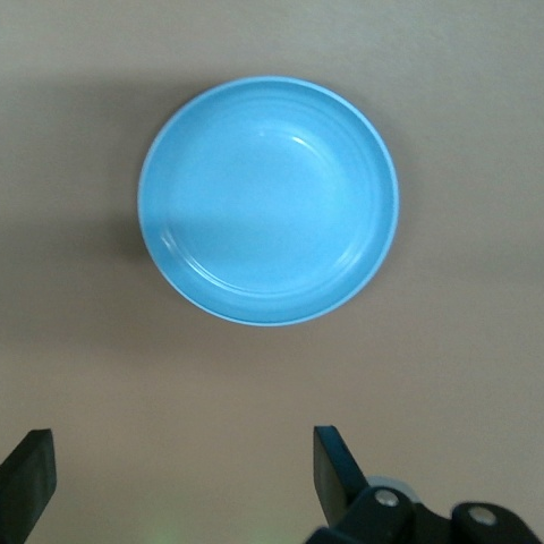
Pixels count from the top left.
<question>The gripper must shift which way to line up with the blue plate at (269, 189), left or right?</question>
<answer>Right</answer>
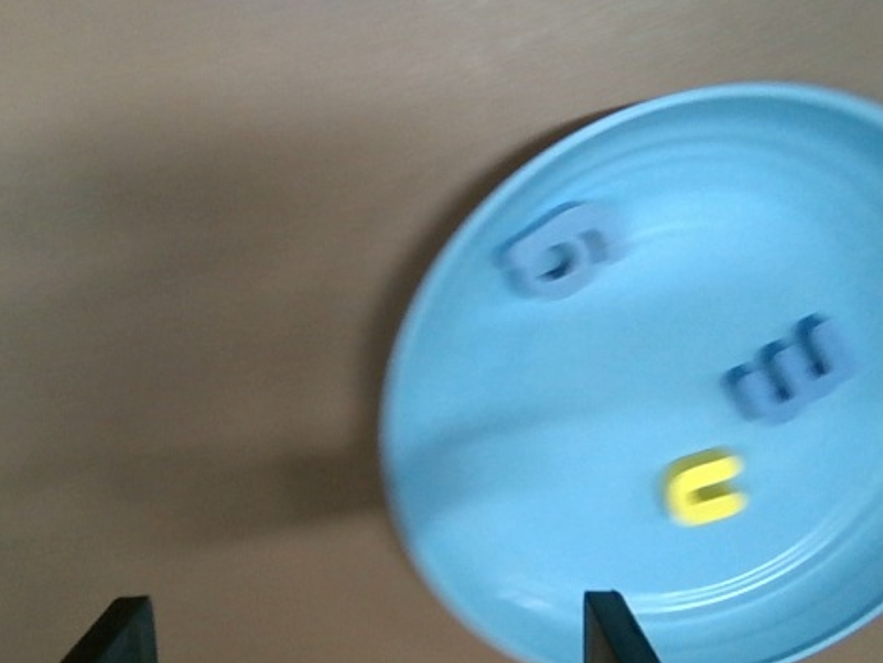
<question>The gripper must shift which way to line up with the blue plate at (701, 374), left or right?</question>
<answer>Right</answer>
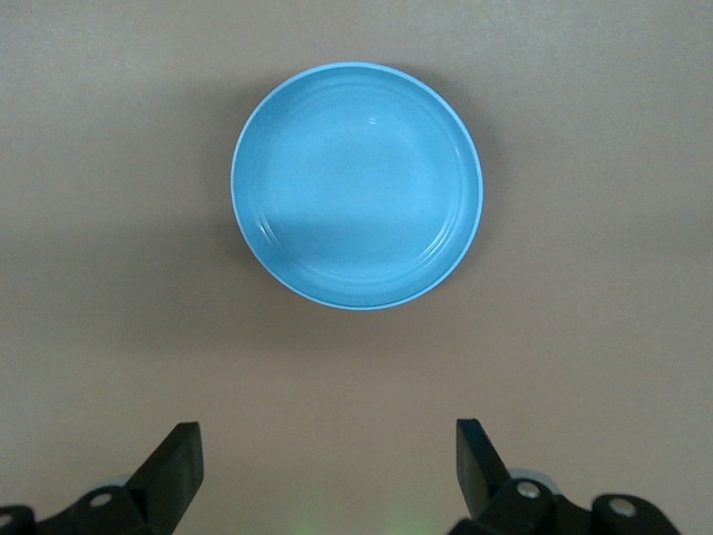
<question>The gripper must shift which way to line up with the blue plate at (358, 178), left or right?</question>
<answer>Right</answer>
